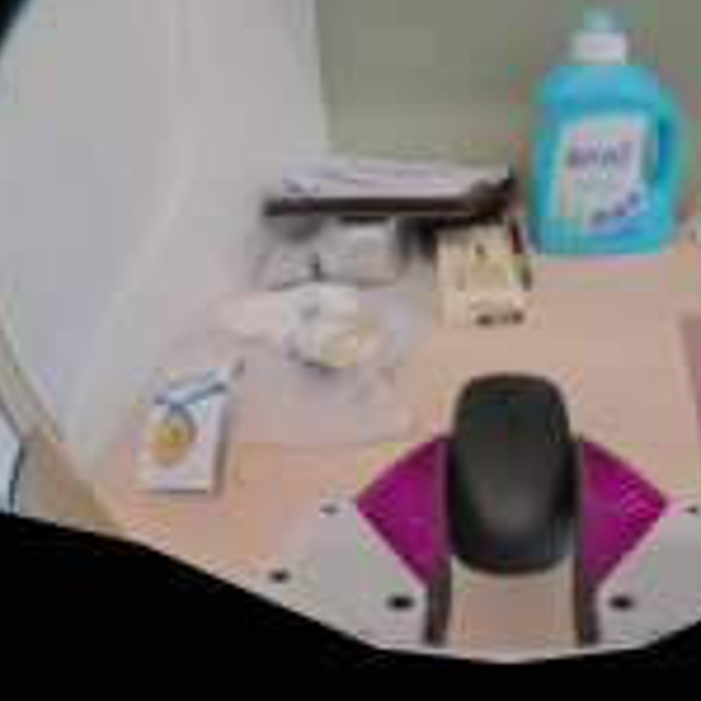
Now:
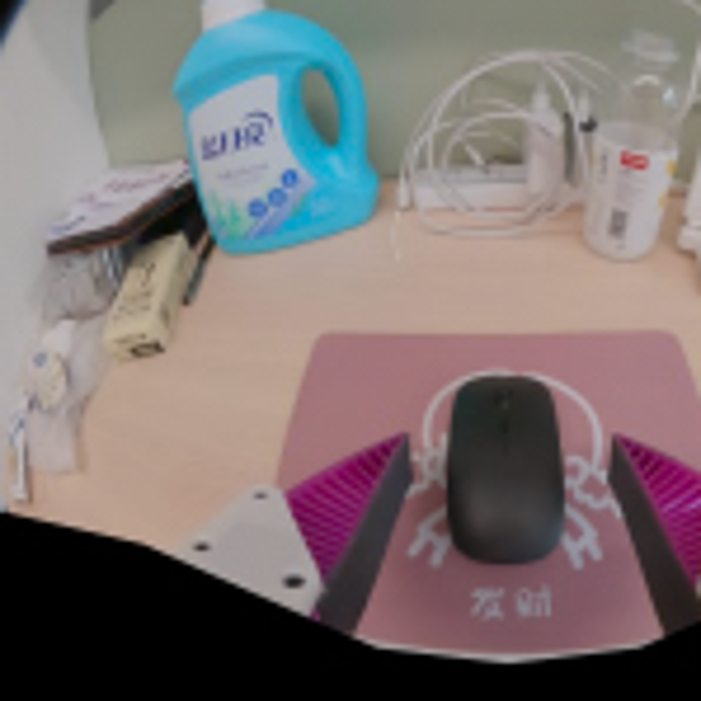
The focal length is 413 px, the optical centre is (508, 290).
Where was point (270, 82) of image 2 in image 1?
[639, 121]
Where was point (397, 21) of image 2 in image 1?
[688, 96]
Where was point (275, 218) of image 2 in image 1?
[611, 229]
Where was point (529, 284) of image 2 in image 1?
out of view
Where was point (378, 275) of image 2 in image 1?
[698, 281]
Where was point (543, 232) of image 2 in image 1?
out of view
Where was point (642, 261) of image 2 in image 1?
out of view
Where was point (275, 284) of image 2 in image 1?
[617, 279]
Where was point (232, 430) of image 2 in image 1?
[643, 377]
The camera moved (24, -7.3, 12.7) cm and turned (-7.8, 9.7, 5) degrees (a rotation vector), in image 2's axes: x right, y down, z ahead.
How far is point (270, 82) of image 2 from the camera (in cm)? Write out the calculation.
In image 1: (639, 121)
Lens distortion: too large to triangulate
Depth ≈ 25.1 cm
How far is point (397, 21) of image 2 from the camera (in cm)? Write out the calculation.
In image 1: (688, 96)
Lens distortion: too large to triangulate
Depth ≈ 32.4 cm
